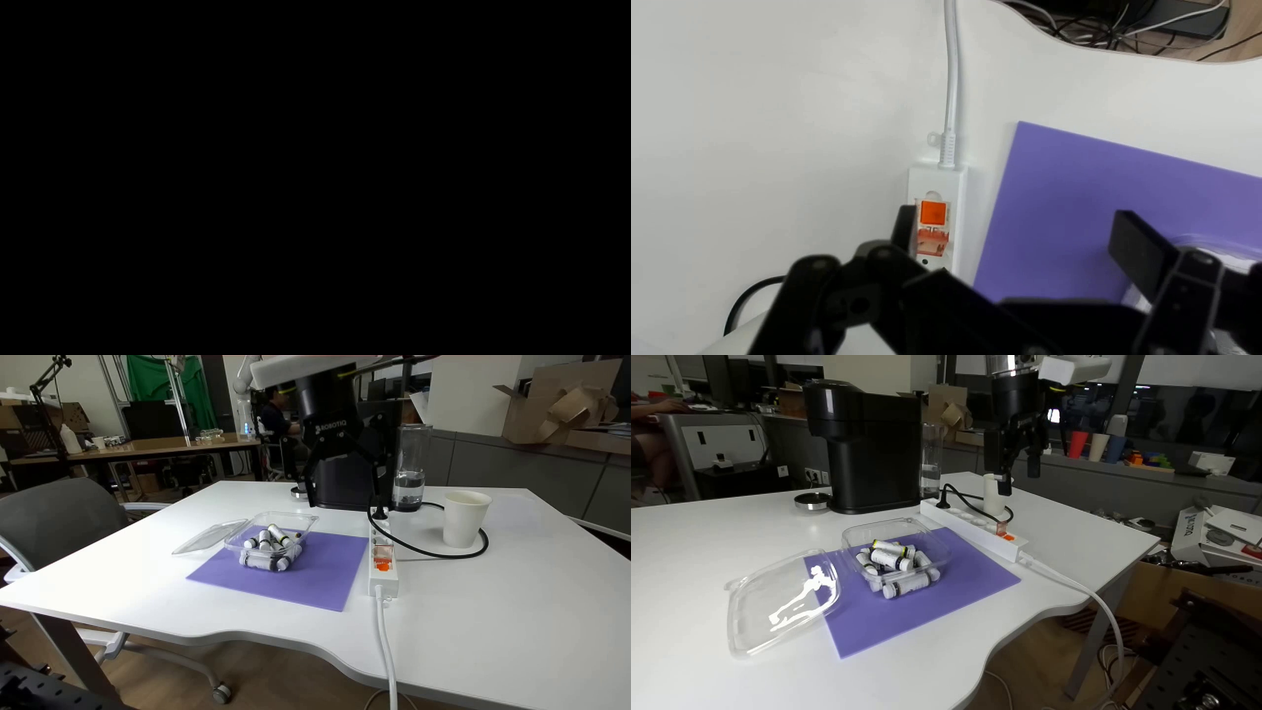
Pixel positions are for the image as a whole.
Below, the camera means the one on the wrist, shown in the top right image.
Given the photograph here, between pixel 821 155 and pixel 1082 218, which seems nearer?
pixel 1082 218

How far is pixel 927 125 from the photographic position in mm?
335

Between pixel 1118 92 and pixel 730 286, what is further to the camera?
pixel 730 286

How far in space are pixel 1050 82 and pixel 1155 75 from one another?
0.083 m

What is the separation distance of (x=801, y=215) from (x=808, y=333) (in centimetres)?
31.8

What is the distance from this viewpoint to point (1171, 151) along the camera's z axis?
0.303 meters

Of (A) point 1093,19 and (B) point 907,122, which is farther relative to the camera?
(A) point 1093,19

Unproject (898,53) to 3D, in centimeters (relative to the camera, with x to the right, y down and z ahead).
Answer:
(-4.6, -11.4, 32.7)

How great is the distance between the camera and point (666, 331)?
43.6 cm

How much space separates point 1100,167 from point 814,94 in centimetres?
27.2

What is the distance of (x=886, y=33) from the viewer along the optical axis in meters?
0.326

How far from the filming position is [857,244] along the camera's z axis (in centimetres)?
37.1

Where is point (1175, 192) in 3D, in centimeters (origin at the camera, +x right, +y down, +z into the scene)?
(19.3, 1.1, 30.8)

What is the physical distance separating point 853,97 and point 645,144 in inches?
9.68

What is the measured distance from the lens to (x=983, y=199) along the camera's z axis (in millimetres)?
341

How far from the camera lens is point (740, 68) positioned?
0.356m

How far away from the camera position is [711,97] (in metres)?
0.367
